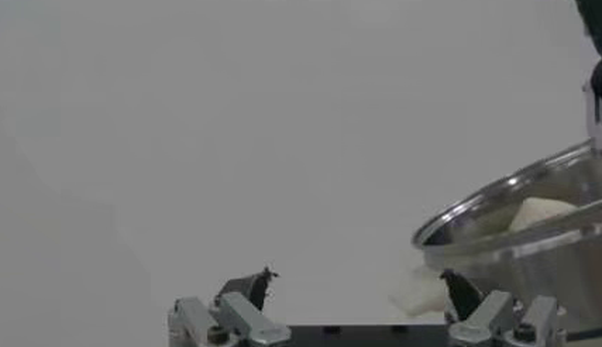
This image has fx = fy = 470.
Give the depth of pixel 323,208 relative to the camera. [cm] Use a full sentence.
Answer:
Measured from the camera, pixel 323,208 is 66.0 centimeters away.
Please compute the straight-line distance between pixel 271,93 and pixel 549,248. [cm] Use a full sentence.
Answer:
The distance of pixel 271,93 from pixel 549,248 is about 46.7 centimeters.
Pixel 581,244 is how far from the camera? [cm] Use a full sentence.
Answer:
From the look of it, pixel 581,244 is 25.8 centimeters from the camera.
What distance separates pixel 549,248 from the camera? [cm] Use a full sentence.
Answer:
The camera sees pixel 549,248 at a depth of 26.6 centimeters.
